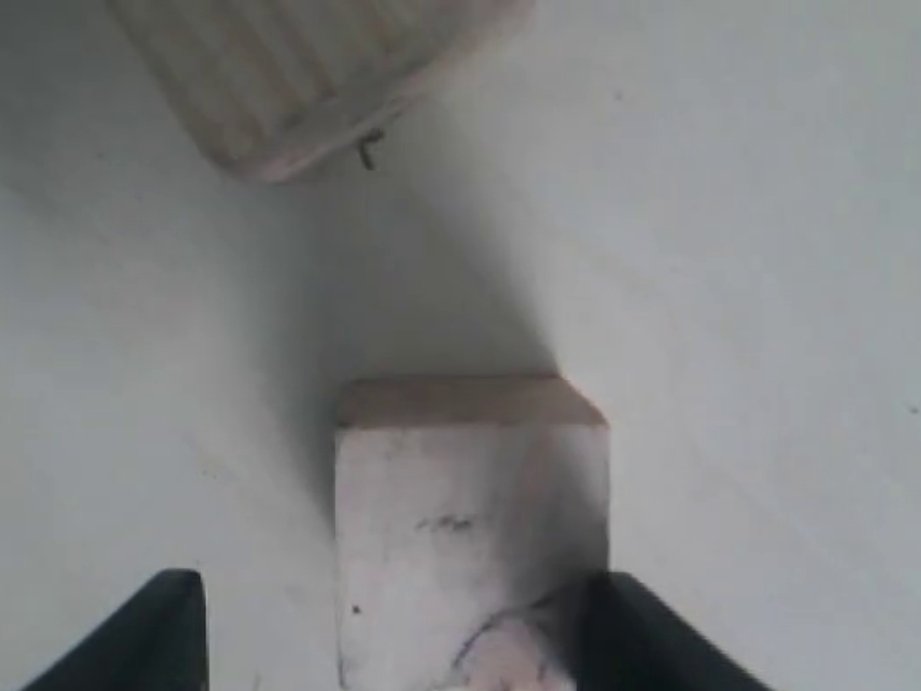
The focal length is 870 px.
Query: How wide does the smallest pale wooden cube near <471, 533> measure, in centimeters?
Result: 3.7 cm
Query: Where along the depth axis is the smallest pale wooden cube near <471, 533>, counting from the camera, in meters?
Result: 0.119 m
